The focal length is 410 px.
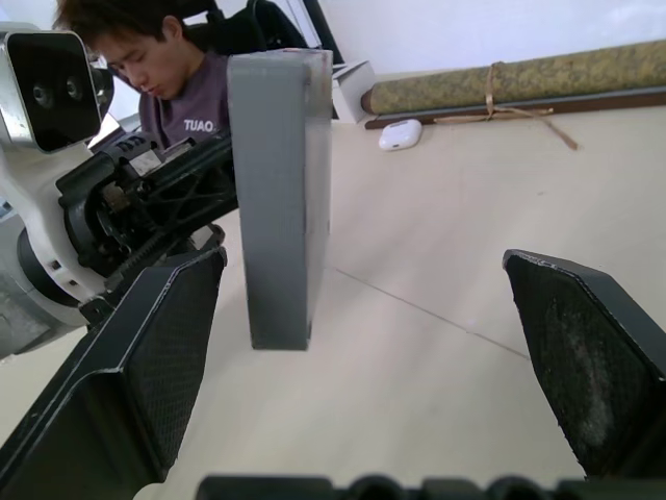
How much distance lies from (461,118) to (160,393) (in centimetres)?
50.5

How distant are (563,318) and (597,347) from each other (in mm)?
11

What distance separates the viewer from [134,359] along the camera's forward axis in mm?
61

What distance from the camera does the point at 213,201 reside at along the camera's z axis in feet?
0.515

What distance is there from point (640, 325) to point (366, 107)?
2.011 ft

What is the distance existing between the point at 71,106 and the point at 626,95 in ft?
1.454

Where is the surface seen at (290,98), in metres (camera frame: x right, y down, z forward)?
(-0.009, -0.029, 0.081)

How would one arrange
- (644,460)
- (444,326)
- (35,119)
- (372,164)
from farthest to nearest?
(372,164) > (444,326) > (35,119) > (644,460)

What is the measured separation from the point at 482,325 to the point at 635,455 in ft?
0.749

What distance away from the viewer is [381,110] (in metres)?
0.608

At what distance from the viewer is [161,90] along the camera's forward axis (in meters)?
0.865

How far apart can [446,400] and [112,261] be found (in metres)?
0.204

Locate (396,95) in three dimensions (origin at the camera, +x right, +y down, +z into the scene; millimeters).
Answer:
(85, -215, 579)

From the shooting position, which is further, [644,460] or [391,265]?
[391,265]

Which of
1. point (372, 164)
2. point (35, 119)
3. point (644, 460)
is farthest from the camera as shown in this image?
point (372, 164)

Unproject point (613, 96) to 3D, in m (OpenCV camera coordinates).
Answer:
(0.264, -0.144, 0.390)

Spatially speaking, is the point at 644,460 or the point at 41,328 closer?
the point at 644,460

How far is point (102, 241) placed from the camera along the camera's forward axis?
0.155m

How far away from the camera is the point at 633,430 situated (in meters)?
0.061

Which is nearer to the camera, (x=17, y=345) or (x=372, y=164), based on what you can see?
(x=17, y=345)

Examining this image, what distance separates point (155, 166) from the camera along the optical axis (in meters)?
0.167

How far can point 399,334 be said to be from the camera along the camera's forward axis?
0.308 m

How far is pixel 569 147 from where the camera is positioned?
14.79 inches
